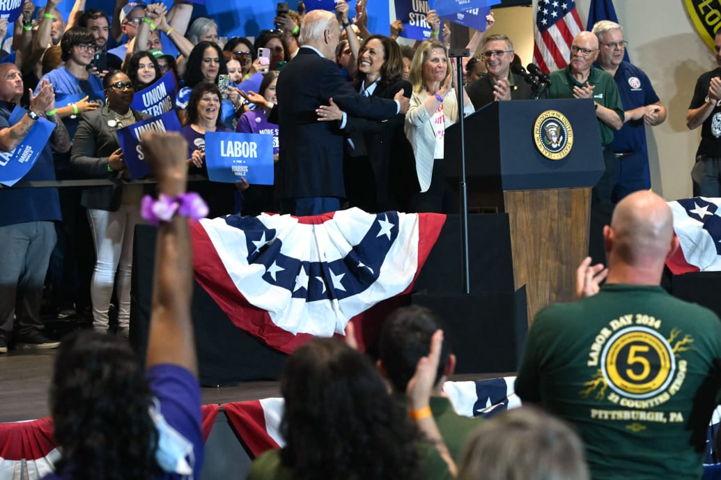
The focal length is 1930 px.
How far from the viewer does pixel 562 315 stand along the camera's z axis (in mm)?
5199

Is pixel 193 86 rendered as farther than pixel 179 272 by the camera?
Yes

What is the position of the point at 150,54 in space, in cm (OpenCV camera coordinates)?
(-157, -139, 1448)

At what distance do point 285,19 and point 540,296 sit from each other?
6018 millimetres

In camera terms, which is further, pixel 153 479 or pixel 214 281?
pixel 214 281

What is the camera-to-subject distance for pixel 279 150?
12.2 m

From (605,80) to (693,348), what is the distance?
9.33m

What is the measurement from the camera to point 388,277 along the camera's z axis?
10672 mm

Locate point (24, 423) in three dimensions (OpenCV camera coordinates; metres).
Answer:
(-1.42, 0.77, 8.13)

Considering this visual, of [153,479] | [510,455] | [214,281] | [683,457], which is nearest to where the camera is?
[510,455]

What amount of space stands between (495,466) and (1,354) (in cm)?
927

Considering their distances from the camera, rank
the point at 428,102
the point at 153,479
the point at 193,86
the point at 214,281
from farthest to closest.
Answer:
the point at 193,86 → the point at 428,102 → the point at 214,281 → the point at 153,479

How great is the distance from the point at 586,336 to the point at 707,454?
4722 mm

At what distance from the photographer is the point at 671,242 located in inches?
211

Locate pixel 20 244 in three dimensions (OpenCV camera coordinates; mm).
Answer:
(-2193, 31, 12445)

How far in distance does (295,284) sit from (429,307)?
0.77 meters

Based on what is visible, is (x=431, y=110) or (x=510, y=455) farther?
(x=431, y=110)

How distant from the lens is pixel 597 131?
38.4 feet

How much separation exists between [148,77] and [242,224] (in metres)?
4.06

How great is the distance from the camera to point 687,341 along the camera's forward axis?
5062 millimetres

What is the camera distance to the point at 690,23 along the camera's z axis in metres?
19.8

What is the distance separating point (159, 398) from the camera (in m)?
3.76

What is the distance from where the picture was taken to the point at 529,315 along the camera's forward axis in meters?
11.3
